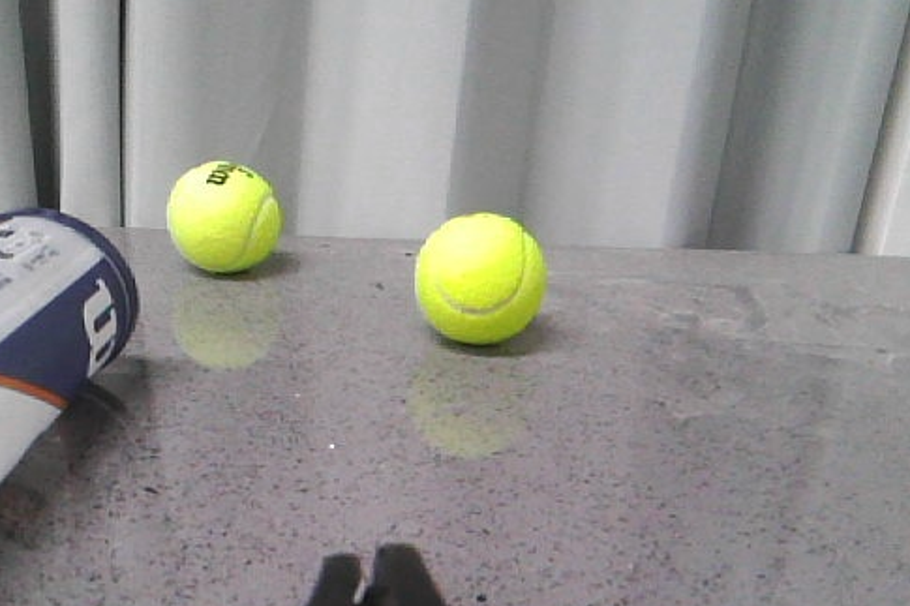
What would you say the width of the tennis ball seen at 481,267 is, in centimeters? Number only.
6.4
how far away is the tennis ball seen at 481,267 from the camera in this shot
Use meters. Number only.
0.444
